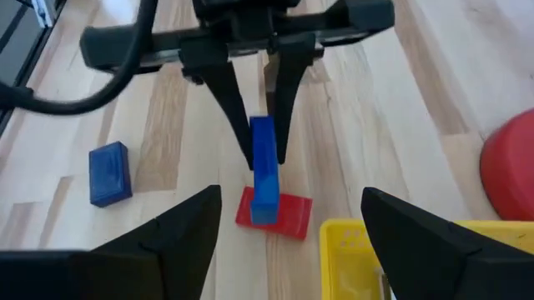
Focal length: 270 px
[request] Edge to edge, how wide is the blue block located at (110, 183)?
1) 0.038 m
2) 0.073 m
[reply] 1)
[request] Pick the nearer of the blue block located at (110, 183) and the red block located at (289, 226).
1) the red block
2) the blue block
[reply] 1)
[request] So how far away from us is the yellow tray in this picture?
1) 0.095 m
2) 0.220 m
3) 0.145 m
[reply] 2)
